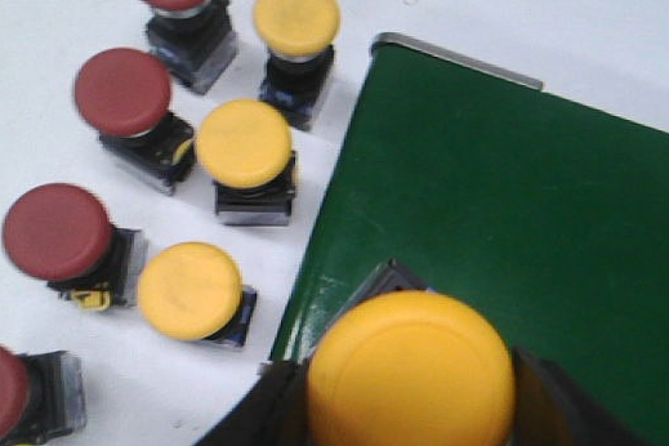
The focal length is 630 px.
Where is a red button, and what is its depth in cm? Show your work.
Location: (121, 85)
Endpoints: (122, 48), (122, 135)
Size in pixels = 135 - 48 = 87 px
Physical size ≈ 3.8 cm
Distance = focal length * physical size / size in pixels = 630 * 3.8 / 87 = 27.5 cm
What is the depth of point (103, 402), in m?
0.300
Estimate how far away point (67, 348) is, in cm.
30.3
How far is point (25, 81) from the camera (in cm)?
33.0
